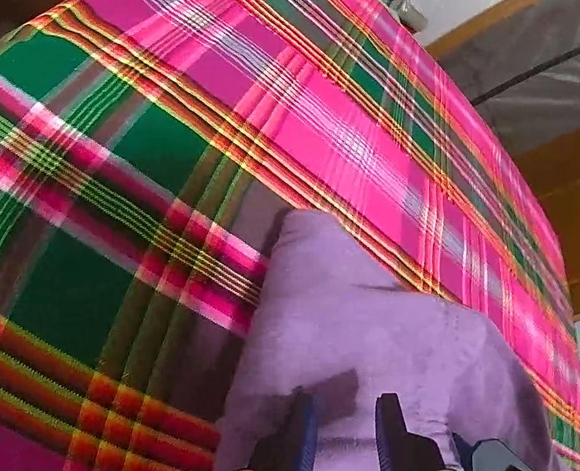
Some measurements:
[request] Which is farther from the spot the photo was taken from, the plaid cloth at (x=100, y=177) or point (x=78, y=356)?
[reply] The plaid cloth at (x=100, y=177).
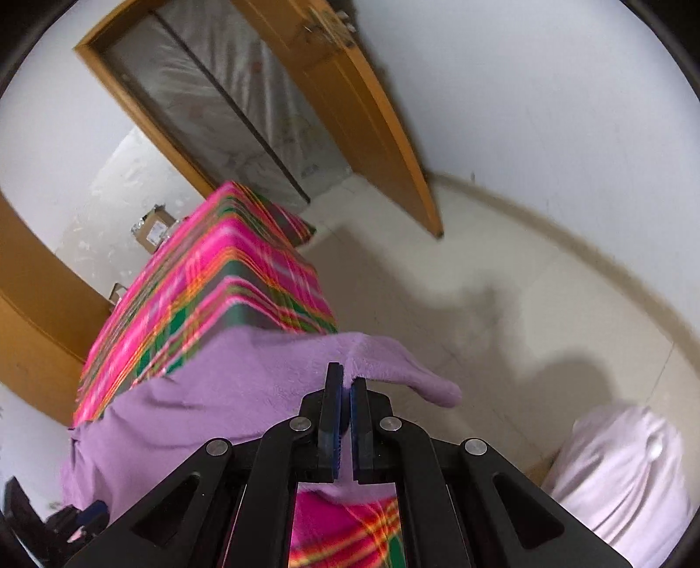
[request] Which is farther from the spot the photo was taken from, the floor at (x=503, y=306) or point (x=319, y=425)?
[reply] The floor at (x=503, y=306).
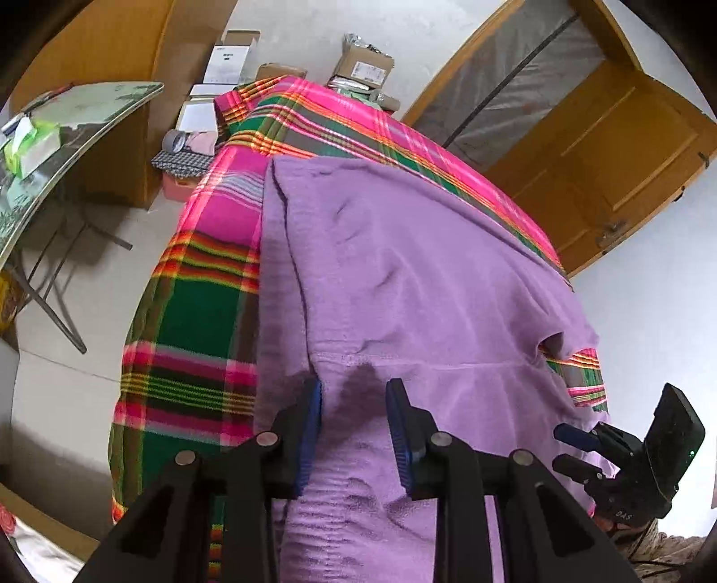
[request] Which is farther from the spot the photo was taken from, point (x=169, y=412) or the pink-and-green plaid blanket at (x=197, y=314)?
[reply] The pink-and-green plaid blanket at (x=197, y=314).
